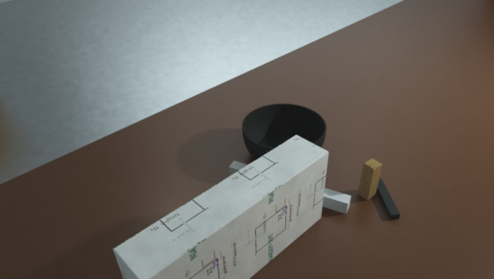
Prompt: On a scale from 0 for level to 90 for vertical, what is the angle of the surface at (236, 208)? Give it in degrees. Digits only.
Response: 0

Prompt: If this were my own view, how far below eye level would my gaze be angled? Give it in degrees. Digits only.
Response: 35

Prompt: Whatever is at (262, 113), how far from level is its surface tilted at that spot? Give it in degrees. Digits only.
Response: 87

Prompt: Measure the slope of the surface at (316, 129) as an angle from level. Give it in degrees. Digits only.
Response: 75

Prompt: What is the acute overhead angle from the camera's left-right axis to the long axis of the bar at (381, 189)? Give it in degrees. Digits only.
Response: 87

